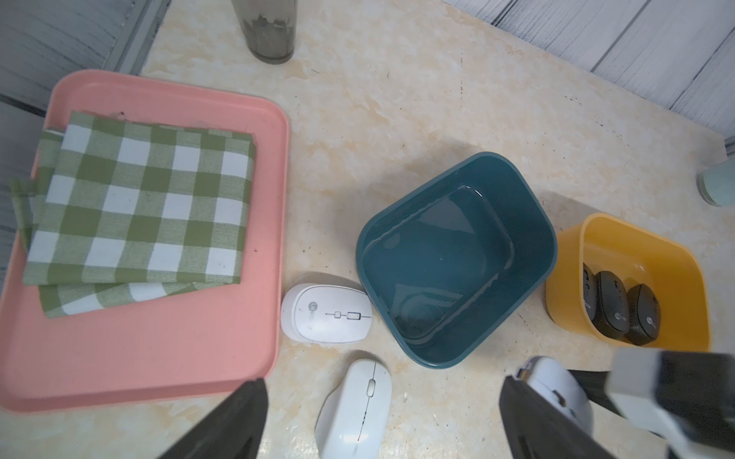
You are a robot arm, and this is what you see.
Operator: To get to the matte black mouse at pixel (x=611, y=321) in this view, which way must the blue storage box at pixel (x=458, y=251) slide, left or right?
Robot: right
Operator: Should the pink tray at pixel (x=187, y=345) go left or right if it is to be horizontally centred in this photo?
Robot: right
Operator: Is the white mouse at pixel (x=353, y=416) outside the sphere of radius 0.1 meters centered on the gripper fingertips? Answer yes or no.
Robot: yes
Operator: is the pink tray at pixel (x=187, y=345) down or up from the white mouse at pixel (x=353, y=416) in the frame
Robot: up
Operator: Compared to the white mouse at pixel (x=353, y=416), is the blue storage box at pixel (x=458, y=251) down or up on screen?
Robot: up
